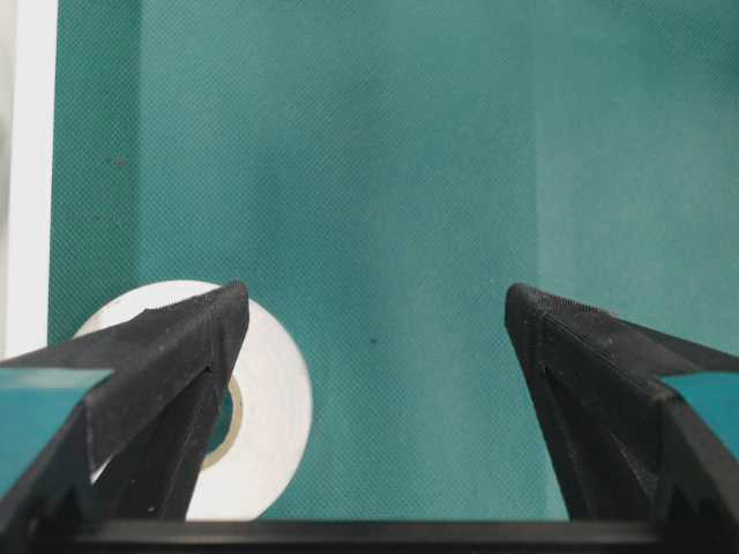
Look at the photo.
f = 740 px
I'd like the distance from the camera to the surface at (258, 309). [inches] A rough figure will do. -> About 9 inches
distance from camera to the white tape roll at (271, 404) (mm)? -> About 216 millimetres
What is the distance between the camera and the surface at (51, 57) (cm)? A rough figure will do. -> About 20 centimetres
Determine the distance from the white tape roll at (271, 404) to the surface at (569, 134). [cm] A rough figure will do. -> About 13 centimetres
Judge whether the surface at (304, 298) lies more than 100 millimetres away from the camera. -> Yes
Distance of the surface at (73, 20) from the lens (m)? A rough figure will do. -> About 0.25 metres
